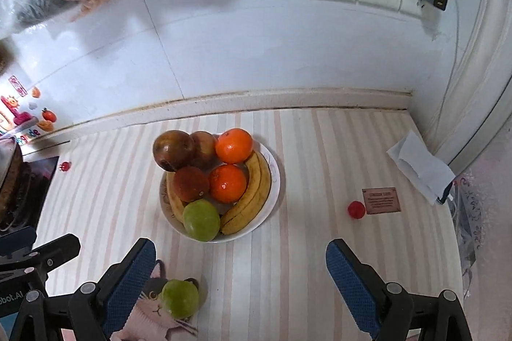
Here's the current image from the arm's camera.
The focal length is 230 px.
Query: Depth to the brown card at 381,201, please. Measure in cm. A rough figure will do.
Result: about 34 cm
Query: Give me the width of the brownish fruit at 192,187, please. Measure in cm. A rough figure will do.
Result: about 5 cm
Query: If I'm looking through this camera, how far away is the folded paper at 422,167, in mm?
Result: about 333 mm
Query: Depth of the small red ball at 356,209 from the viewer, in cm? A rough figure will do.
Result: about 32 cm
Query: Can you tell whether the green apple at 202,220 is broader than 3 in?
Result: no
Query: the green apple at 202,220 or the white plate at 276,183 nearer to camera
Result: the green apple
